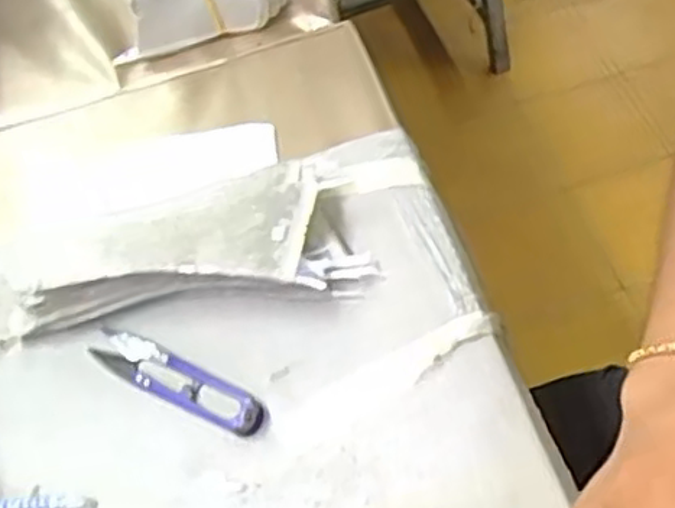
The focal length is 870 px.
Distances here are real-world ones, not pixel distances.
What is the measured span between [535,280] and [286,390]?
37.89 inches

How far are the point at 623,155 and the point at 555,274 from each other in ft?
0.772

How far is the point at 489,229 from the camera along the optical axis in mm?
1344

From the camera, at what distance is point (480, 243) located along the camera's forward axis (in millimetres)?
1343

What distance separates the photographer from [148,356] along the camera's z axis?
445mm

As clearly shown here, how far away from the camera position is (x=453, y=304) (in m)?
0.444

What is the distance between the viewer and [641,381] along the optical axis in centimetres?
33.8

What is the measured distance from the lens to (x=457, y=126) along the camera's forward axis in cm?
140.3

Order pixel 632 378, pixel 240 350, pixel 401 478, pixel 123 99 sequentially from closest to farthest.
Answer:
pixel 632 378
pixel 401 478
pixel 240 350
pixel 123 99

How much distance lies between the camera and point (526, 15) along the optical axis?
4.981 feet

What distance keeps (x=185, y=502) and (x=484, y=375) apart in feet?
0.496

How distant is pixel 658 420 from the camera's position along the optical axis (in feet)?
1.050

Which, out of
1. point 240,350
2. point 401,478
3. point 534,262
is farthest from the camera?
point 534,262

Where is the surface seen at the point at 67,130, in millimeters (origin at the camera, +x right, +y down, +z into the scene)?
(-171, -78, 548)

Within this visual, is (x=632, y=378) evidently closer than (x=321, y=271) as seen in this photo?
Yes

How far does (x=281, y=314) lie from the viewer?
451 mm

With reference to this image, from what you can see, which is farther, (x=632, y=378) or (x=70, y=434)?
(x=70, y=434)

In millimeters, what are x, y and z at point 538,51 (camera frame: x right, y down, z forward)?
(350, -352, 1476)

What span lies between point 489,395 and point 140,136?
269 millimetres

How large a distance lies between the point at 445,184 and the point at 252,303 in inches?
37.02

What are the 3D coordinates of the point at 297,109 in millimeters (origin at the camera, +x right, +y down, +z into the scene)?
(-26, -95, 560)

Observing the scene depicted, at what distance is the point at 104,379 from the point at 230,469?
0.274ft
